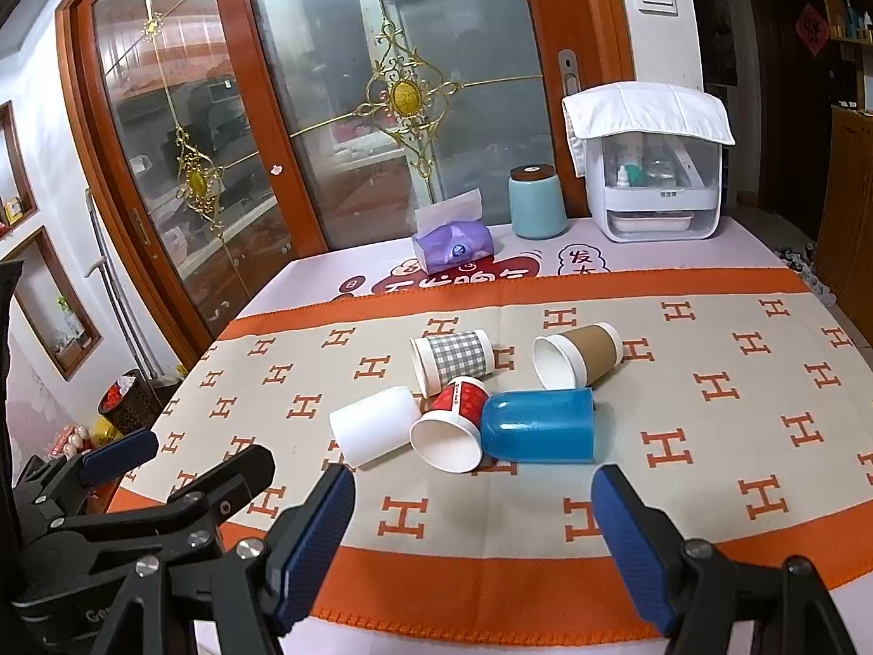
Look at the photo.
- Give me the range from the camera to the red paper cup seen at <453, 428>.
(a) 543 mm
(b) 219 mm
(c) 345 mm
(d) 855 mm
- (c)
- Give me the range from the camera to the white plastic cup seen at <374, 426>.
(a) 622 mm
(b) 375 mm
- (b)
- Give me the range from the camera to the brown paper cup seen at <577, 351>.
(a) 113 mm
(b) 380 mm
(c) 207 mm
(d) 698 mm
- (b)
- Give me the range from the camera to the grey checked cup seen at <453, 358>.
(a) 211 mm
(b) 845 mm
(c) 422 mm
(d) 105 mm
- (c)
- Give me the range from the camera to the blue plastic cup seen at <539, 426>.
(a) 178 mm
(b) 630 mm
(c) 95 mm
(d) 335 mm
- (d)
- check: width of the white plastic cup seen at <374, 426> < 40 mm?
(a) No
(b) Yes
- (a)
